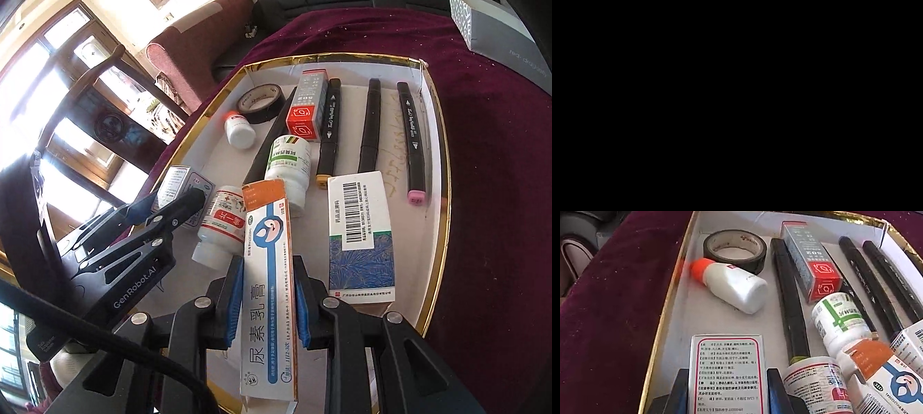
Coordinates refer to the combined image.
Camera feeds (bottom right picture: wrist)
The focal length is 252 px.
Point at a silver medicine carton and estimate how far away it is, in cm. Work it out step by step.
Location: (727, 383)
Opposite edges: (688, 386), (767, 386)
Apparent size = 767 - 688 = 79 px
Physical size ~ 3.3 cm
Distance = focal length * physical size / apparent size = 252 * 3.3 / 79 = 10.5 cm
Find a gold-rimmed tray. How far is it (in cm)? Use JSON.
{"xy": [666, 316], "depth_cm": 13.3}
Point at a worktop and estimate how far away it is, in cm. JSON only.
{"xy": [594, 323], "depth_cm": 17.5}
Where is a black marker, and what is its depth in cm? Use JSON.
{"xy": [790, 303], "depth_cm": 18.0}
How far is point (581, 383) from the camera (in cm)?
14.1
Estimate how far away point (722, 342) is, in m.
0.115
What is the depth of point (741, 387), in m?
0.100
